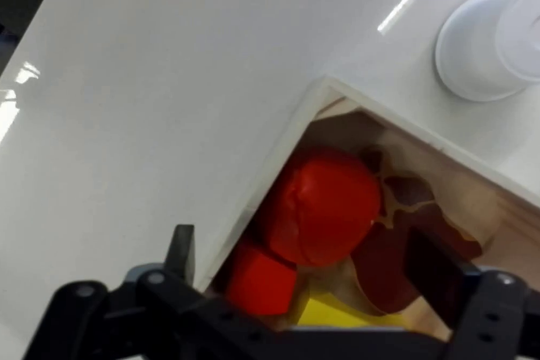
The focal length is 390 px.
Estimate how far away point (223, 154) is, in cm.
22.8
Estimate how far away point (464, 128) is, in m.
0.206
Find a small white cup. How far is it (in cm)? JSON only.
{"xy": [499, 52], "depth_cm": 15.4}
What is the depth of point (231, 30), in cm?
21.0
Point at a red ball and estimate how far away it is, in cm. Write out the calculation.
Position in the image: (318, 210)
Edges: (289, 260), (352, 155)
Span in the image = √((352 - 289)² + (260 - 155)²) = 122 px
Real span ≈ 5.7 cm
Distance = focal length × real span / span in the image = 390 × 5.7 / 122 = 18.2 cm
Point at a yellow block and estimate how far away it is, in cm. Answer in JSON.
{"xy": [318, 309], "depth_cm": 20.9}
